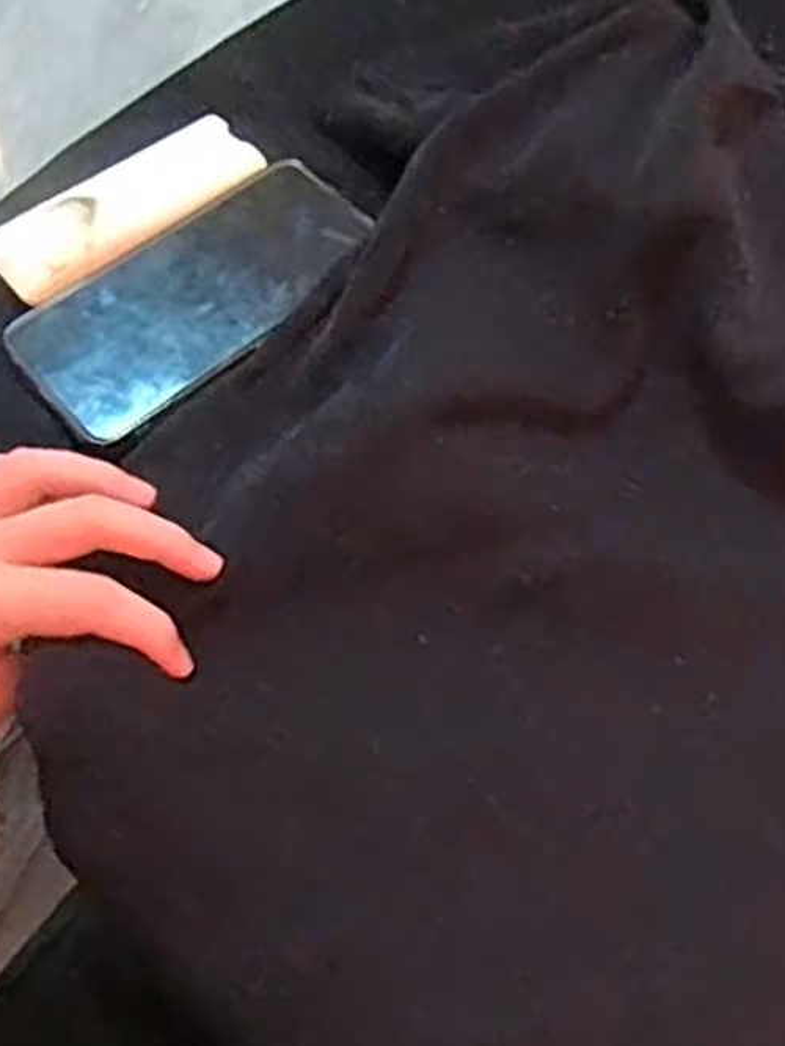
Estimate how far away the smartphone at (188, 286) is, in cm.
49.8
